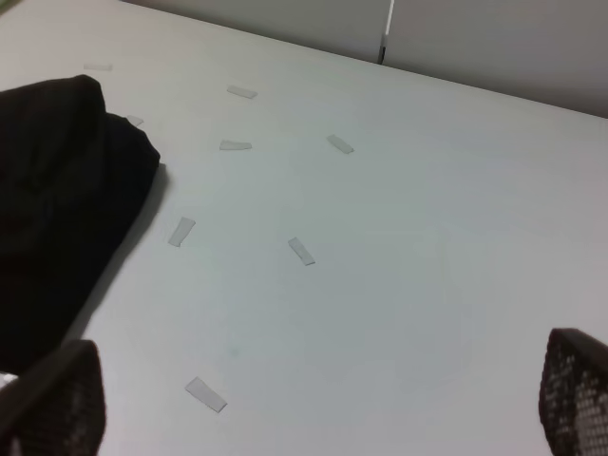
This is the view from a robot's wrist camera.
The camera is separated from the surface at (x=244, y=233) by 461 mm.
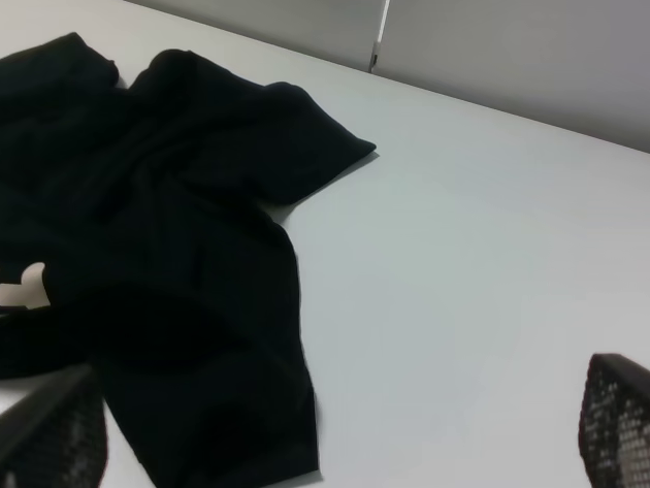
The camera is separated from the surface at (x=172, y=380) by 371 mm.
